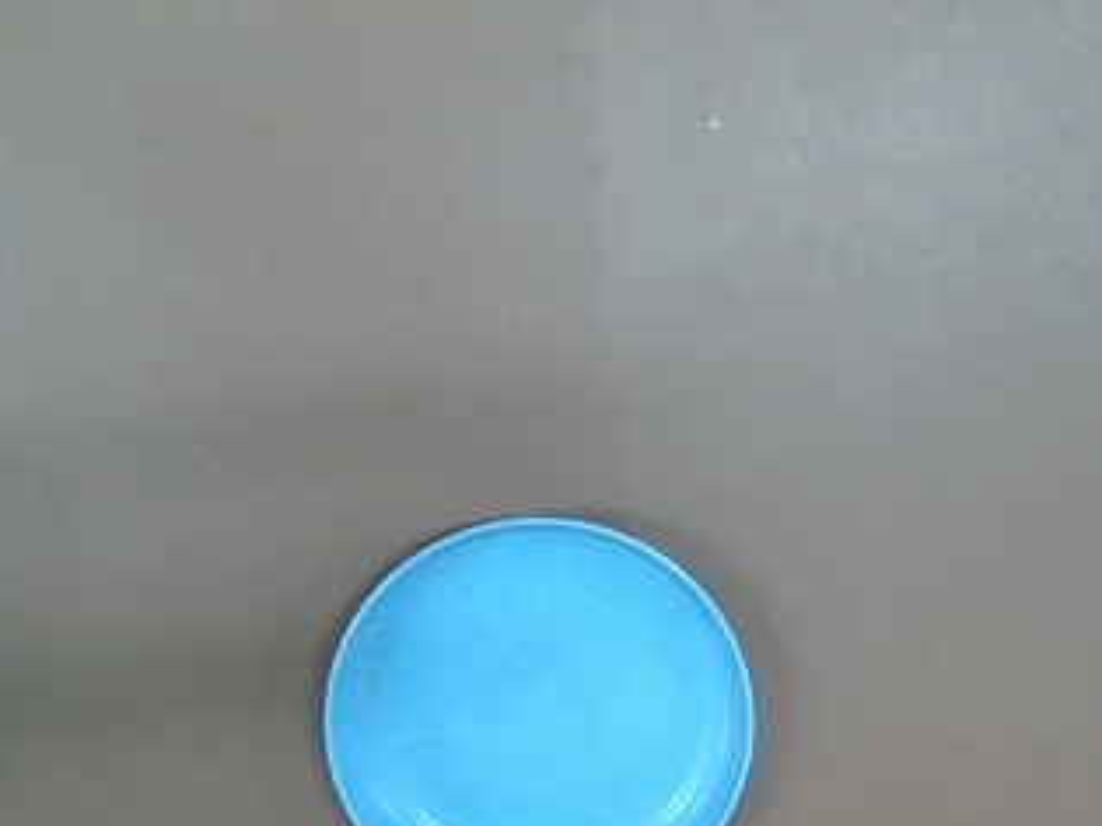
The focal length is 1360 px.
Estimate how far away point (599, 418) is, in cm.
62.5
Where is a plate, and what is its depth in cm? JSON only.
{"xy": [537, 701], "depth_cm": 64.0}
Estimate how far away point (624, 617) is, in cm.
63.5
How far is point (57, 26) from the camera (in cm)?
58.0
